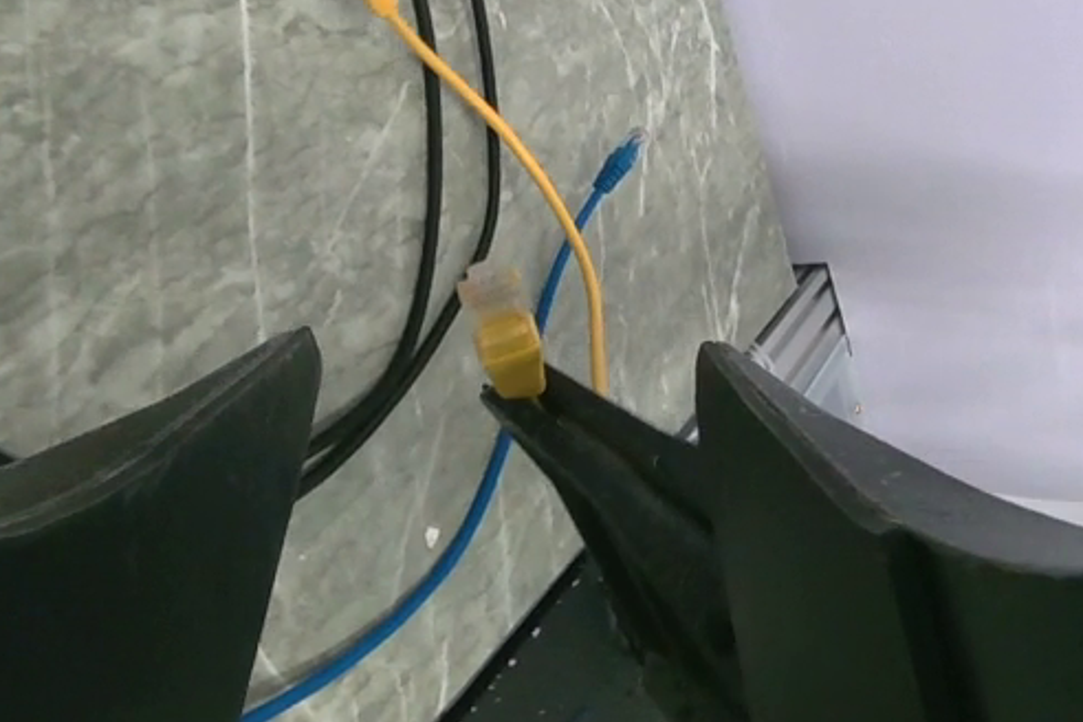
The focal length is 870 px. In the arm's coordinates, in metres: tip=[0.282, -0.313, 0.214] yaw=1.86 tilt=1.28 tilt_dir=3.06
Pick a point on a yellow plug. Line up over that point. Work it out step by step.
Yellow plug: pixel (507, 335)
Going straight down, the gripper lands at: (44, 388)
Gap right in the picture: about 0.018 m
Gap up in the picture: about 0.006 m
Picture right, in the arm's axes = (cos(yaw), sin(yaw)) = (cos(1.86), sin(1.86)) = (-0.285, 0.958)
Picture up, in the arm's axes = (-sin(yaw), cos(yaw)) = (-0.958, -0.285)
Move = gap right * picture right + gap up * picture up = 0.018 * (-0.285, 0.958) + 0.006 * (-0.958, -0.285) = (-0.011, 0.016) m
New position = tip + move = (0.282, -0.313) + (-0.011, 0.016) = (0.271, -0.297) m
Length of the move = sqrt((-0.011)^2 + 0.016^2) = 0.019 m
Lined up already (within 0.02 m)? 0.019 < 0.02, so yes
